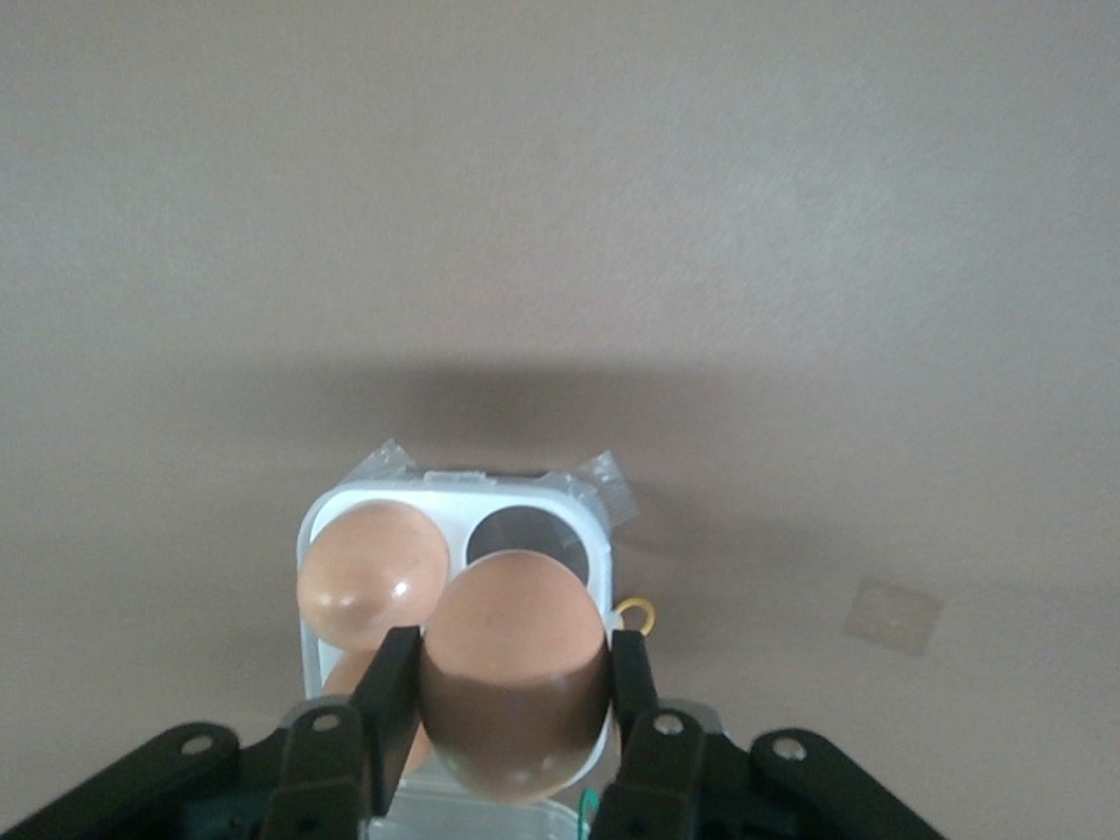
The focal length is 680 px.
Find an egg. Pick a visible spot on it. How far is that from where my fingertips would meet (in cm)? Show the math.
Where the fingertips would meet: at (519, 669), depth ≈ 16.4 cm
Egg: at (511, 672), depth ≈ 13.7 cm
Forward = object depth - fingertip depth = 13.7 - 16.4 = -2.7 cm
Right of the fingertips ≈ 0.0 cm
Down from the fingertips ≈ -0.9 cm
Distance = √(forward² + right² + down²) = √((-2.7)² + 0.0² + (-0.9)²) = 2.8 cm
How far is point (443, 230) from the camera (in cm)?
23.6
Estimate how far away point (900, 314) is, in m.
0.22
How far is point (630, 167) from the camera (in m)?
0.23
